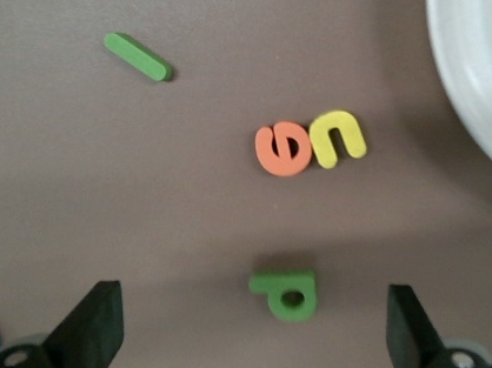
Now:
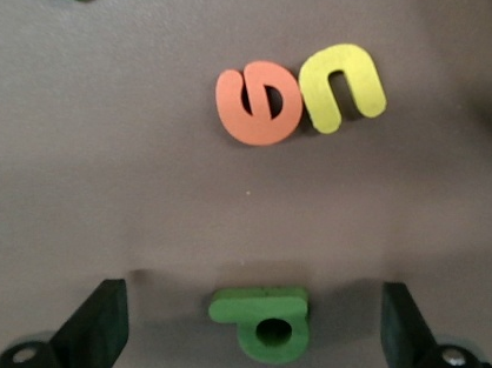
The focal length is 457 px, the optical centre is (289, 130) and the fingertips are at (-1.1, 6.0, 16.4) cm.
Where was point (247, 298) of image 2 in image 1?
[274, 276]
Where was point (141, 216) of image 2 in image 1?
[203, 222]
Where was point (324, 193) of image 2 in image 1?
[326, 206]
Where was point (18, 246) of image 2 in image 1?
[118, 241]
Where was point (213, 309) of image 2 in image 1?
[251, 284]
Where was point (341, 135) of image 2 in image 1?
[337, 168]
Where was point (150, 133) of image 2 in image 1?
[210, 167]
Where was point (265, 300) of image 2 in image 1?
[286, 277]
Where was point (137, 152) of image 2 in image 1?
[202, 180]
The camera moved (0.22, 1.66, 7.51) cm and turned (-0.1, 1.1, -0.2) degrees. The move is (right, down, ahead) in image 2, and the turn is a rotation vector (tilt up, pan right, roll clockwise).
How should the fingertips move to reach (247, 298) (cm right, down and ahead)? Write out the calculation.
Same point in image 1: (274, 276)
Lens distortion: small
Without the rotation = (274, 276) rotated by (0.1, -1.1, 0.2) degrees = (265, 275)
Parallax in y = 275 - 298 = -23 px
Pixels from centre = 275 - 130 = 145 px
Depth = (focal length × move down - pixels from centre × move ahead) / parallax = (457 × 1.66 - 145 × 7.51) / (-23) = (758.62 - 1088.95) / (-23) = -330.33 / (-23) = 14.4 cm
Right of the camera = (x - centre x) × depth / focal length = (247 - 289) × 14.4 / 457 = -1.3 cm
Down from the camera = (y - centre y) × depth / focal length = (298 - 130) × 14.4 / 457 = 5.3 cm
From the fingertips = (right, down, depth) - fingertips = (-1.3, 5.3, 14.4) - (-1.1, 6.0, 16.4) = (-0.2, -0.7, -2.0) cm
Between the fingers? yes
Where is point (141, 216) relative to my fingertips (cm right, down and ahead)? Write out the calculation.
Same point in image 1: (203, 222)
Lens distortion: small
Without the rotation = (203, 222) rotated by (0.1, -1.1, 0.2) degrees = (194, 221)
Parallax in x = 194 - 141 = 53 px
Pixels from centre = 194 - 289 = -95 px
Depth = (focal length × move right - pixels from centre × move ahead) / parallax = (457 × 0.22 - (-95) × 7.51) / 53 = (100.54 - (-713.45)) / 53 = 813.99 / 53 = 15.4 cm
Right of the camera = (x - centre x) × depth / focal length = (141 - 289) × 15.4 / 457 = -5.0 cm
Down from the camera = (y - centre y) × depth / focal length = (216 - 130) × 15.4 / 457 = 2.9 cm
From the fingertips = (right, down, depth) - fingertips = (-5.0, 2.9, 15.4) - (-1.1, 6.0, 16.4) = (-3.9, -3.1, -1.0) cm
Between the fingers? no
